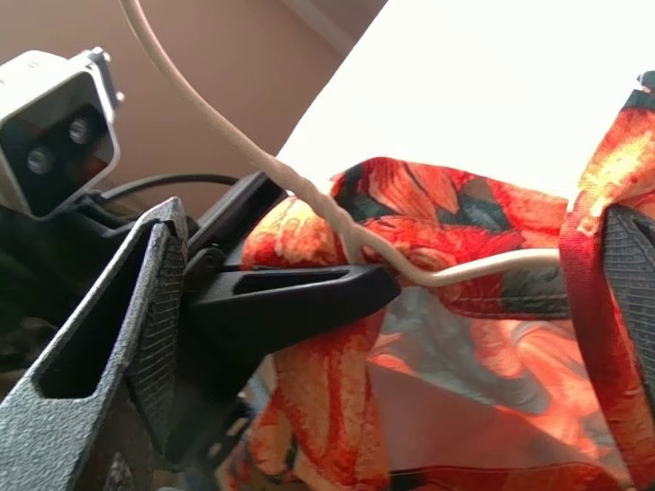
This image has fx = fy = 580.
Prompt: Who's closer to the camera, the point at x=1, y=166 or the point at x=204, y=20?
Response: The point at x=1, y=166

Prompt: Please report the distance between the lens and the point at x=300, y=443. [metres]
Response: 0.187 m

Prompt: Any idea how far the point at x=262, y=46 is from the point at x=468, y=256 in metres?
Response: 1.574 m

Prompt: What distance is the point at x=256, y=72 from the camera at in metres?
Response: 1.624 m

Prompt: How far is the point at x=306, y=219 from me, looking through this camera in metres?
Response: 0.173 m

Prompt: Tell me how far into the scene the point at x=468, y=256 sits, measured from the camera. [metres]
Response: 0.157 m

Prompt: what depth is the point at x=262, y=46 at
[metres]
Response: 1.613 m

Prompt: How far apart, point to point, are the point at x=256, y=72 and the point at x=306, y=219 in metres?
Response: 1.540 m

